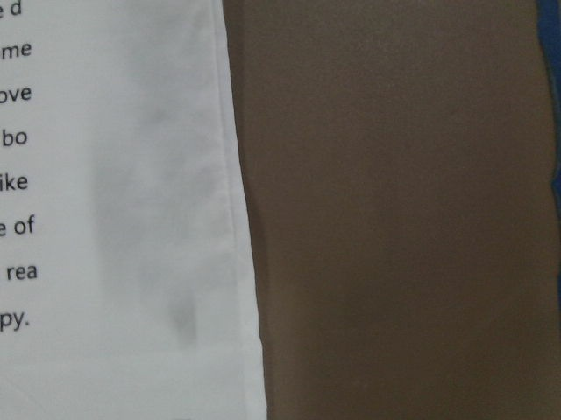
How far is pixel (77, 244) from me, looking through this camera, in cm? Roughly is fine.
about 19 centimetres
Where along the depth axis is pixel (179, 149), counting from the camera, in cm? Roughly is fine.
about 19 centimetres
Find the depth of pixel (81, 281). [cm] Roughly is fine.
about 19 centimetres
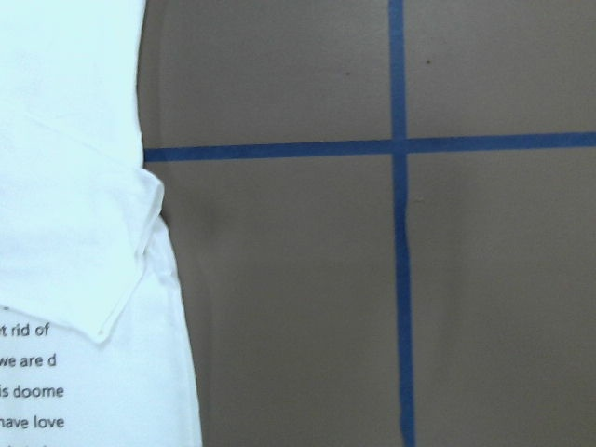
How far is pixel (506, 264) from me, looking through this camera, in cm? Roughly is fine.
about 29 centimetres
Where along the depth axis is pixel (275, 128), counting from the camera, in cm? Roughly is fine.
about 30 centimetres
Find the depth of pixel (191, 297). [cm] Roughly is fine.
about 30 centimetres
